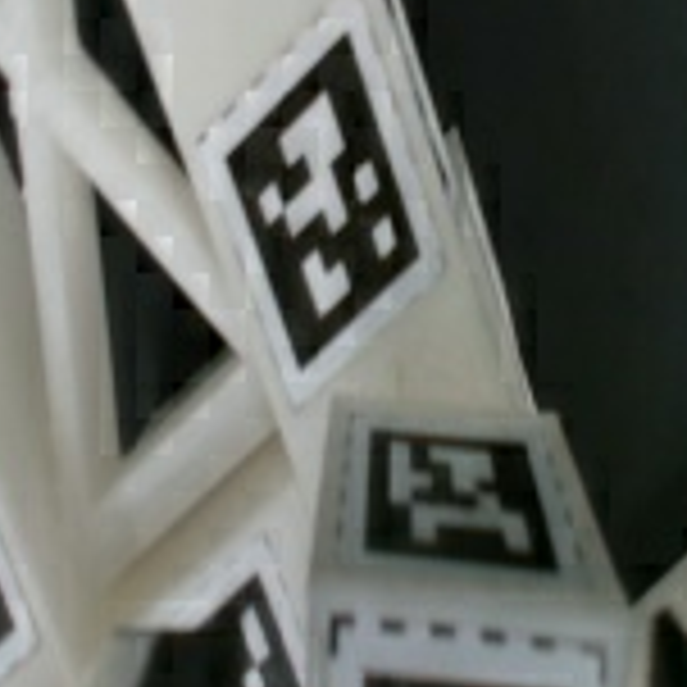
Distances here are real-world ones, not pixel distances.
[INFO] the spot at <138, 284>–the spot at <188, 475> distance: 8.8 centimetres
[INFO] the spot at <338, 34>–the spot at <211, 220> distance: 2.5 centimetres
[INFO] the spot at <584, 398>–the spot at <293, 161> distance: 12.3 centimetres
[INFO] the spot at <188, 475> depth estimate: 12.8 centimetres
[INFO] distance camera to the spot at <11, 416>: 12.8 centimetres
